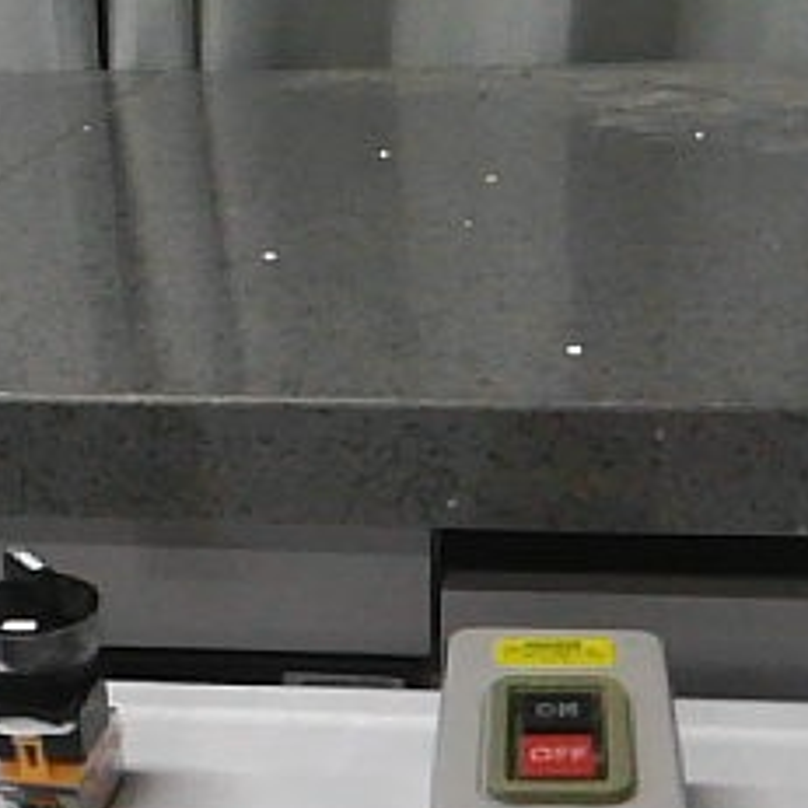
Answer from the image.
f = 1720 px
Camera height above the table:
10.2 inches.
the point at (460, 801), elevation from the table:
1.9 inches.
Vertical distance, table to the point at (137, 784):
0.0 inches.
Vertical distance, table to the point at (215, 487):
2.7 inches.
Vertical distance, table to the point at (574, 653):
2.1 inches.
